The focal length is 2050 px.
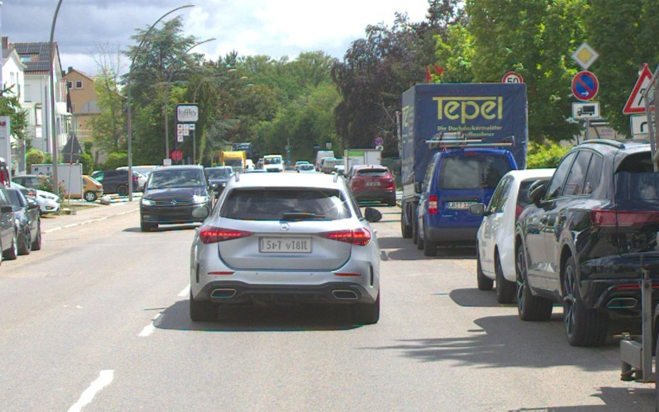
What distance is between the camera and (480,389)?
14112 millimetres

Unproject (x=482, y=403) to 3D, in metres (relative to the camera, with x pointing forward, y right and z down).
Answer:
(13.28, 0.99, 1.27)

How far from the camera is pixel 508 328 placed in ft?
62.7

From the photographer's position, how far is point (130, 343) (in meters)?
17.5

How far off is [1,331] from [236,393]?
18.7ft

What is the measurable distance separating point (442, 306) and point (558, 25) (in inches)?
1564

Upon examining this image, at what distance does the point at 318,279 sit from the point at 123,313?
3192 mm

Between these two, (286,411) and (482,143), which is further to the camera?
(482,143)

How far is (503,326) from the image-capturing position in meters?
19.4

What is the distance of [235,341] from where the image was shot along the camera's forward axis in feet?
58.0

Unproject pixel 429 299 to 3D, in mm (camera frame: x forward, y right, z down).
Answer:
(23380, 1142, 1063)

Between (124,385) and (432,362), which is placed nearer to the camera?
(124,385)

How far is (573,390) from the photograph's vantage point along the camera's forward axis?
13.9 metres

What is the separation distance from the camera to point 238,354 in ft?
53.9

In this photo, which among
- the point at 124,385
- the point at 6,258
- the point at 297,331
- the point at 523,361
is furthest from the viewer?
the point at 6,258

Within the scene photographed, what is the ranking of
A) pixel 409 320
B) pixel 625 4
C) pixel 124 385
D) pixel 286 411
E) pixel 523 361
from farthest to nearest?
pixel 625 4 → pixel 409 320 → pixel 523 361 → pixel 124 385 → pixel 286 411

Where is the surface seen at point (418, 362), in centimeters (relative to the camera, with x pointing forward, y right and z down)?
(1600, 70, 121)

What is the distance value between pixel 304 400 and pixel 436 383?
1.58m

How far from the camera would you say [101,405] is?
42.4 ft

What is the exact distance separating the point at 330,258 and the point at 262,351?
1.78m

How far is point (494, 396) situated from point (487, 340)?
14.2 feet

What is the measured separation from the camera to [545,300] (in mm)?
19603

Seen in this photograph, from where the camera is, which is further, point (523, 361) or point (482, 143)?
point (482, 143)
